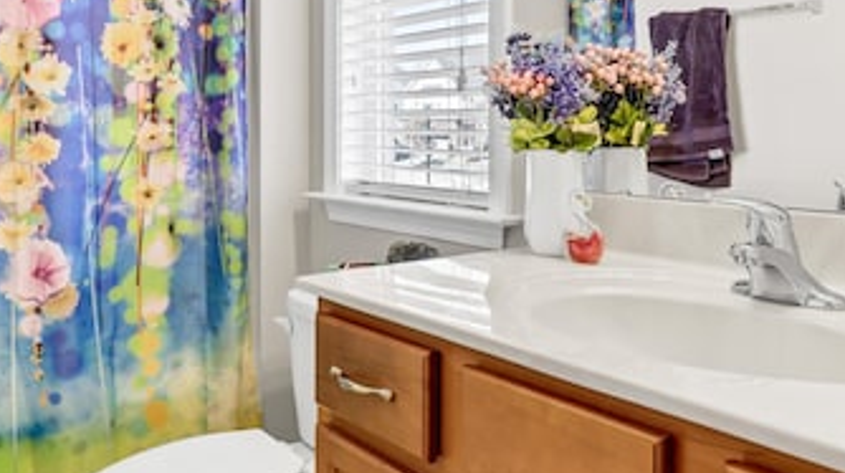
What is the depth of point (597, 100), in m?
1.31
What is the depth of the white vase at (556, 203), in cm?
131.0
